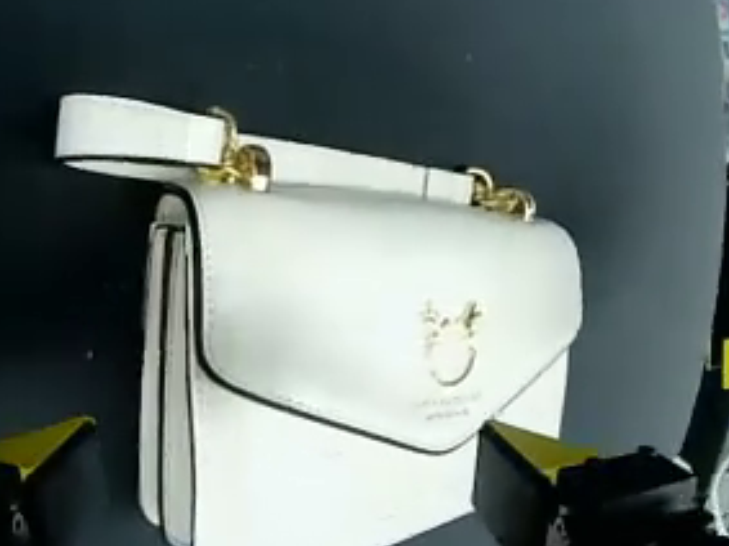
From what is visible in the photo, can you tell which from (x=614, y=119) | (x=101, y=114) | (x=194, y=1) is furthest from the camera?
(x=614, y=119)

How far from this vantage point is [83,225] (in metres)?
0.171

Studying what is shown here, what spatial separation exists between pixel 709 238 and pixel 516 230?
1.580 feet

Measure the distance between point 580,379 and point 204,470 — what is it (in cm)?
32.2

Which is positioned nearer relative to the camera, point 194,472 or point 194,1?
point 194,472

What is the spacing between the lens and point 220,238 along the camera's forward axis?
155 mm

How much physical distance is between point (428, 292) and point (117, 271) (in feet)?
0.375

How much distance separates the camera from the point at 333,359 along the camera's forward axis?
6.98 inches

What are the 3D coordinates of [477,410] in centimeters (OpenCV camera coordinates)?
(4.9, 5.8, 22.3)

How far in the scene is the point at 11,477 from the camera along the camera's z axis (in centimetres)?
6.8

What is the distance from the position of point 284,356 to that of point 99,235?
0.259ft

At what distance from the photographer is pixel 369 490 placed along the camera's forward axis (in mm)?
197

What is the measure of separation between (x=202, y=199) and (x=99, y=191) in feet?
0.156

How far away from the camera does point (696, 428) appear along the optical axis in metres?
0.994

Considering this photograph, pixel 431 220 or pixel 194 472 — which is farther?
pixel 431 220

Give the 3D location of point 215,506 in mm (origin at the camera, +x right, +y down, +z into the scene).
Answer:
(-45, 75, 158)

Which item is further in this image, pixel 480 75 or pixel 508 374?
pixel 480 75

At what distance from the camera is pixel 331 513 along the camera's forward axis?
7.34 inches

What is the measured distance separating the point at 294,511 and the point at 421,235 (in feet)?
0.361

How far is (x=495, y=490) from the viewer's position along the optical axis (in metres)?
0.111

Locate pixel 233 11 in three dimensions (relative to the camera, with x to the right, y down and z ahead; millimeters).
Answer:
(-49, -103, 192)

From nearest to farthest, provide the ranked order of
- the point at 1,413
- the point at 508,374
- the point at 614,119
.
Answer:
1. the point at 1,413
2. the point at 508,374
3. the point at 614,119

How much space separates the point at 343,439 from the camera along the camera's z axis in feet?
0.607
